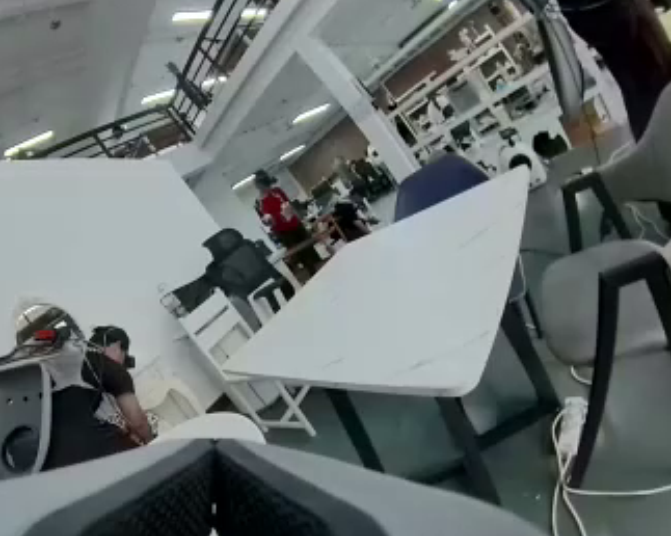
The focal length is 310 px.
Looking at this photo, what's the depth of pixel (x=464, y=491)? (Unit: metres)
Answer:
around 0.9 metres
Going by depth from the camera, is pixel (x=150, y=269) the nearer one relative to pixel (x=177, y=206)? Answer yes or no.
Answer:
yes
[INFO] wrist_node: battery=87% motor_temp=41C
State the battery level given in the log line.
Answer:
87%
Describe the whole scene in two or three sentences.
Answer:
The view is a tilted look across a large indoor workspace with a white-topped, dark-legged table in the middle and several chairs around it. A person in dark clothes sits at the lower left, and someone in a red top is farther back. Cluttered shelves, a railing above and ceiling lights fill the background.
Looking at this photo, is pixel (x=190, y=296) farther from the camera than the table @ (x=422, y=296)? Answer yes or no.
Answer:
yes
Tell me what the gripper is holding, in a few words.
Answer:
Nothing that can be seen.
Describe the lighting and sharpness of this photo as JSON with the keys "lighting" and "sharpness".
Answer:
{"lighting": "bright indoor light with ceiling lamps", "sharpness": "somewhat soft and grainy"}
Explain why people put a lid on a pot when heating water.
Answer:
A lid traps heat and steam, so the water boils sooner.
